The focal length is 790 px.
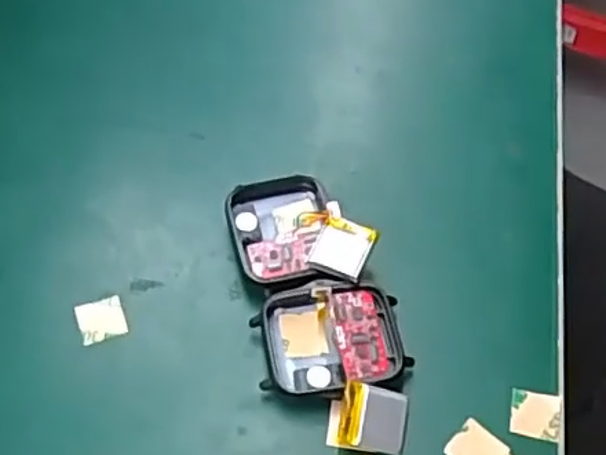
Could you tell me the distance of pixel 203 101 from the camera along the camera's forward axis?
0.330m

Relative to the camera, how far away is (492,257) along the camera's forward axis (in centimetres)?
28.7

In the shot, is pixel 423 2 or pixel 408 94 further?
pixel 423 2

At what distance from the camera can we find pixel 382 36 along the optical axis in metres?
0.350

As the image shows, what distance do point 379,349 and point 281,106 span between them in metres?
0.118

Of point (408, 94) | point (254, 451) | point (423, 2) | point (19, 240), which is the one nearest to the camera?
point (254, 451)

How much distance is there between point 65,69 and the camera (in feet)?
1.119

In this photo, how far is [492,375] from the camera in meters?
0.259

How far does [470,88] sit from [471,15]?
0.164 ft

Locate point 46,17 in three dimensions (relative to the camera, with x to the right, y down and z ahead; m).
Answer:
(-0.117, -0.096, 0.356)

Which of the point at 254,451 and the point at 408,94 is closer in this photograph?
the point at 254,451

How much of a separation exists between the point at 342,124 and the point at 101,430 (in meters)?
0.152

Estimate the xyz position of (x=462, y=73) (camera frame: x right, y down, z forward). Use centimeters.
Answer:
(6.7, -6.5, 33.5)

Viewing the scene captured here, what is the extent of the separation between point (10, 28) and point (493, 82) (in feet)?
0.704

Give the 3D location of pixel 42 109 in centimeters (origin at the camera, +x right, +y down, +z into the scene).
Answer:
(-11.0, -5.0, 32.8)

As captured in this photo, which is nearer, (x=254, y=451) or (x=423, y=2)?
(x=254, y=451)

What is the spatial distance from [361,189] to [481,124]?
0.059 meters

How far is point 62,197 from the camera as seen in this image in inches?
11.88

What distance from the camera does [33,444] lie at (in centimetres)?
24.1

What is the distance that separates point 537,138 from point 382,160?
0.211 ft

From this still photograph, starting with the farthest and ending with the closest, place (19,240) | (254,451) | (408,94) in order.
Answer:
1. (408,94)
2. (19,240)
3. (254,451)

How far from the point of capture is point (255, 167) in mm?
307

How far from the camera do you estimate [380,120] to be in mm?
321
